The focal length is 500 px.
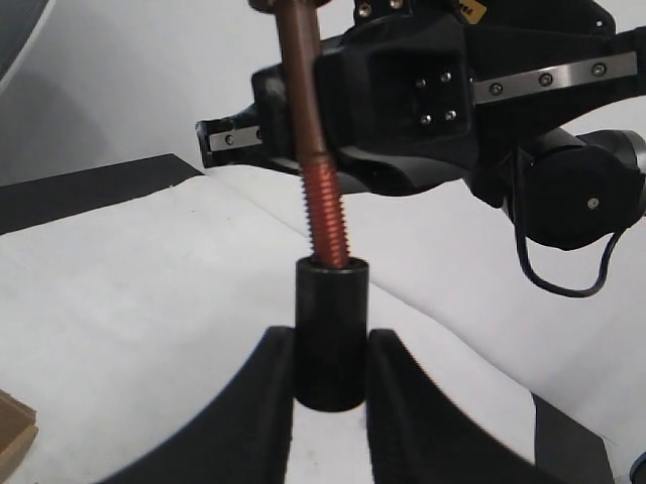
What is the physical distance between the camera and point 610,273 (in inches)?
25.27

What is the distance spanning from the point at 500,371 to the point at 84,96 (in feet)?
2.56

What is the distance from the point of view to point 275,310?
591 mm

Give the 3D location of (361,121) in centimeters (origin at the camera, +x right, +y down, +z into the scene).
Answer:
(0.9, -2.3, 11.6)

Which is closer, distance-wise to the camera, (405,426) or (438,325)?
(405,426)

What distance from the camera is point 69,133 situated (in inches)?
33.79

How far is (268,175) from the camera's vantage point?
0.79m

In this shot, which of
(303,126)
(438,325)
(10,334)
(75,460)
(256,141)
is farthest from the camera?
(438,325)

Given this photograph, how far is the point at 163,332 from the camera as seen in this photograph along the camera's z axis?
0.48 m

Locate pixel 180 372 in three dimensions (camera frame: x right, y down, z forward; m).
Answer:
(-0.128, 0.136, 0.446)

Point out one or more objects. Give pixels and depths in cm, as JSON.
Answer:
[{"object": "bolt", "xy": [307, 131], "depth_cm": 11.3}, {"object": "black sleeve", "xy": [330, 333], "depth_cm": 11.0}]

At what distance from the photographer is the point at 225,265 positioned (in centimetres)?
61.9

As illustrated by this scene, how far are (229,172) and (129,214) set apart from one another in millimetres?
224

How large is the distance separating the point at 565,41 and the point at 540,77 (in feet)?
0.04

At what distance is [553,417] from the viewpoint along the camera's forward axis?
682 millimetres

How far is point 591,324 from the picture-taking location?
66.7 cm

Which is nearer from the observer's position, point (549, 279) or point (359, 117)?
point (359, 117)

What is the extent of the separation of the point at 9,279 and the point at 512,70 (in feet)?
1.47
